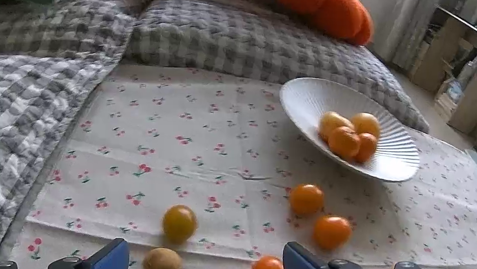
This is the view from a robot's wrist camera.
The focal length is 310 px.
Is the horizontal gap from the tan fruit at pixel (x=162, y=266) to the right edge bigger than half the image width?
yes

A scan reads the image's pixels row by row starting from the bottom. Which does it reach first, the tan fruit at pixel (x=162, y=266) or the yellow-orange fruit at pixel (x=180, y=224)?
the tan fruit

